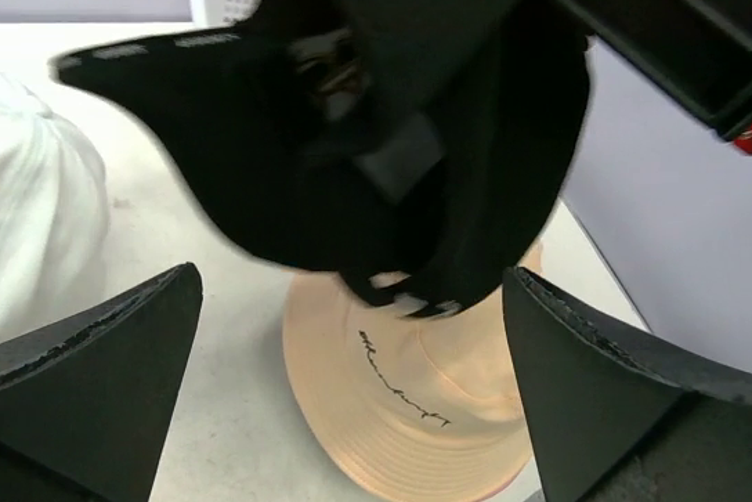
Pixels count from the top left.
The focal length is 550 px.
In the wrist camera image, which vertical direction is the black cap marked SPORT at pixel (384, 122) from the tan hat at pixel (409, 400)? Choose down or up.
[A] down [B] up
[B] up
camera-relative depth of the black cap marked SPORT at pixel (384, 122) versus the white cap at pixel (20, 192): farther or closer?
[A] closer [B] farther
[A] closer
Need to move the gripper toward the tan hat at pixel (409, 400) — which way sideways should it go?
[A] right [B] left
[A] right
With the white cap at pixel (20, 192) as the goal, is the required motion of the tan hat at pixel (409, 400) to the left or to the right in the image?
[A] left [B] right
[A] left
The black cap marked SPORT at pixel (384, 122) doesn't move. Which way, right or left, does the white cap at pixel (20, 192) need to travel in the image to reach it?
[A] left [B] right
[B] right
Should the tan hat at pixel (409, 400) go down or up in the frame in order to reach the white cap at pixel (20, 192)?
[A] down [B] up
[B] up
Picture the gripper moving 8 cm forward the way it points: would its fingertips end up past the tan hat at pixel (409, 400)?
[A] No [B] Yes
[B] Yes
